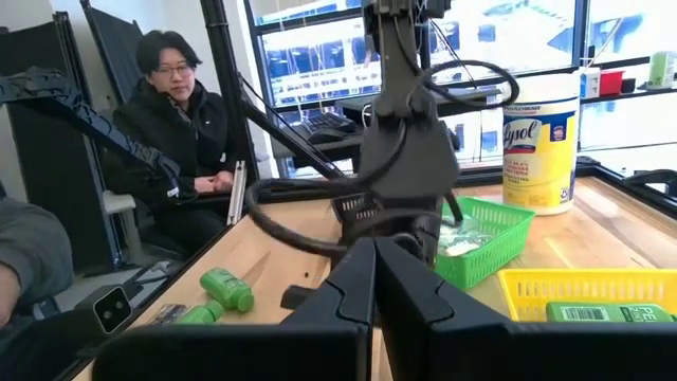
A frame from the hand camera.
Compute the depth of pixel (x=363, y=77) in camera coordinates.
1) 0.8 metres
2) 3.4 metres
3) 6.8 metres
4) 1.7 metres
2
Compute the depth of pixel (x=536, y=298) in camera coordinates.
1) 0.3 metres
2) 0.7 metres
1
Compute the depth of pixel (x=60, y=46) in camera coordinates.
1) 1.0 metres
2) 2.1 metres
2
